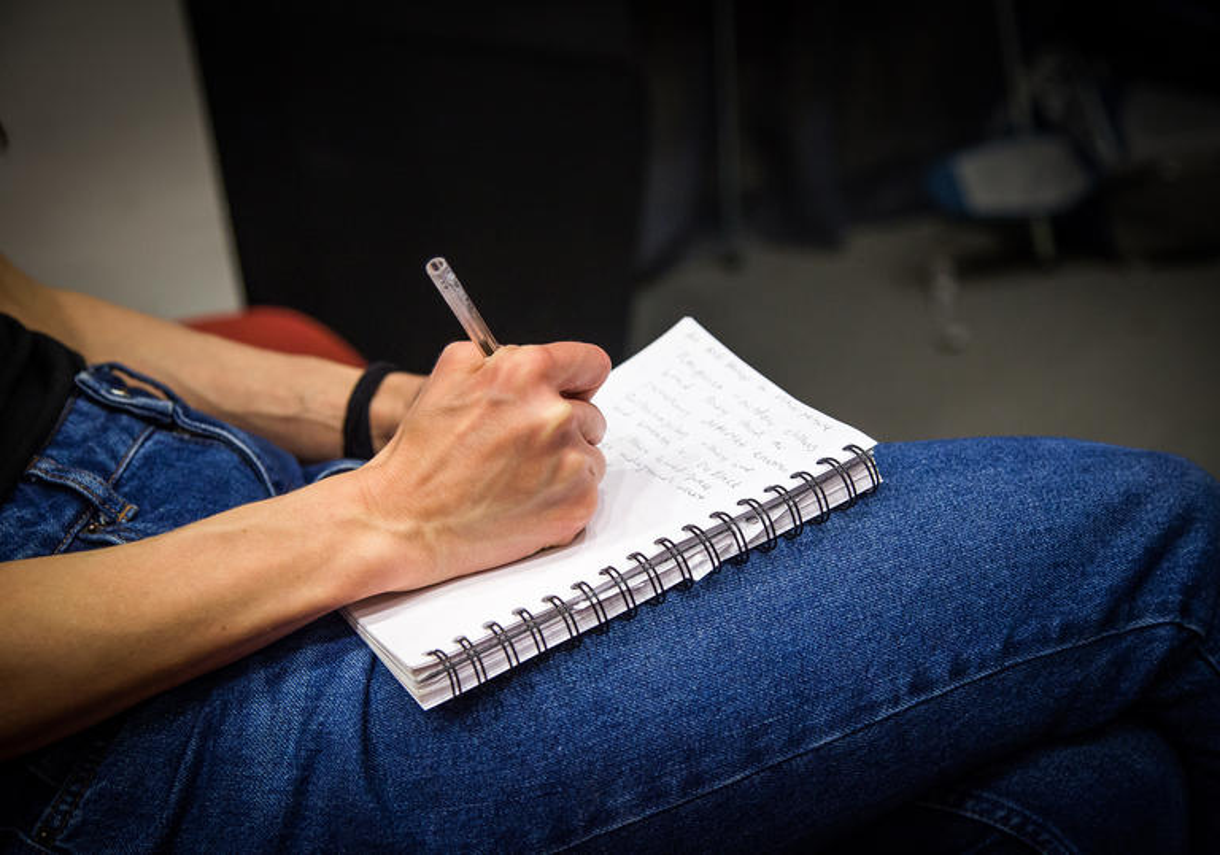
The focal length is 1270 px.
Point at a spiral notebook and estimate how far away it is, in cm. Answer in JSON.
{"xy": [645, 518], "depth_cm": 49.2}
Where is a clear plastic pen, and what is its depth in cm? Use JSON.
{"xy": [461, 304], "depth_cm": 48.2}
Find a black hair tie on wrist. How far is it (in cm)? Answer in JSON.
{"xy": [361, 412], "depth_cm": 62.3}
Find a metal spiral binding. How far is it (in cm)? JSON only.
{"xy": [672, 557], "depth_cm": 47.5}
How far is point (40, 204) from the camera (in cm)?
89.9
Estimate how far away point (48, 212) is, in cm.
90.6
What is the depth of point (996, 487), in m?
0.504
